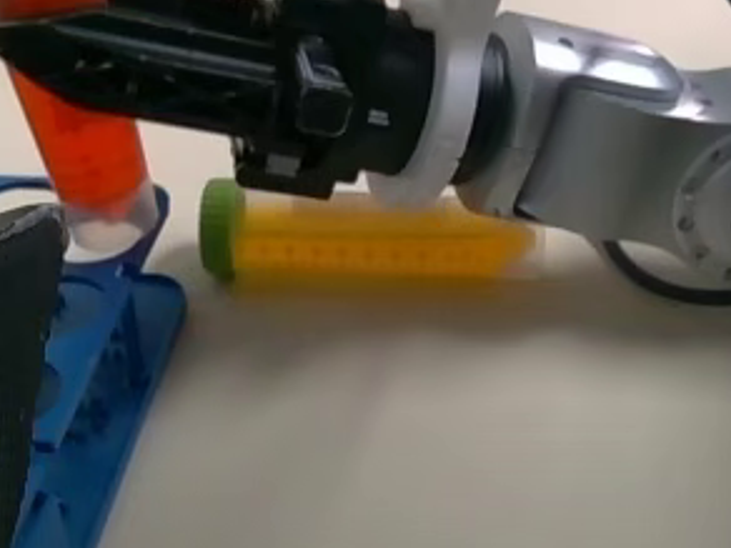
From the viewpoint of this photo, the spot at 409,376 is 30.3 cm away.
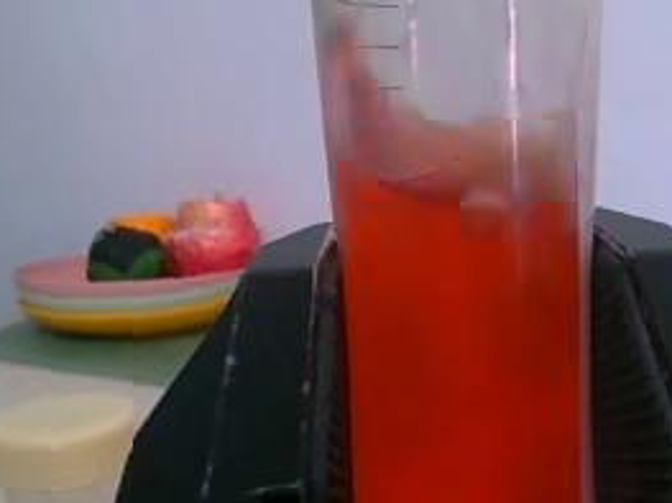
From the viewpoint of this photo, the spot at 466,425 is 8.6 cm away.
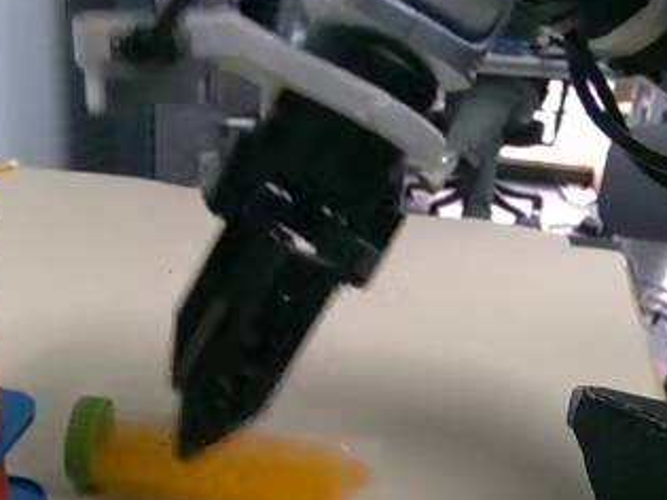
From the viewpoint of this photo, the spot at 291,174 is 25.0 cm away.
